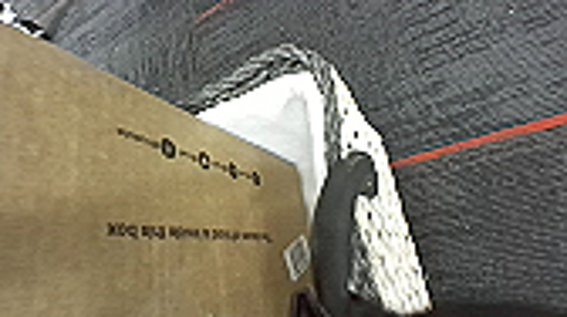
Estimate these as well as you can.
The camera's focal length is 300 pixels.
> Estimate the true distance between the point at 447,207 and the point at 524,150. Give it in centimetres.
Approximately 8 cm
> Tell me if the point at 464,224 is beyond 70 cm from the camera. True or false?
False
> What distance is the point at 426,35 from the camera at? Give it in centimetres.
Approximately 32 cm
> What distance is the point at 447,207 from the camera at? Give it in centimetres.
Approximately 28 cm
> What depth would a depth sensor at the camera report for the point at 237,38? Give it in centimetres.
Approximately 45 cm
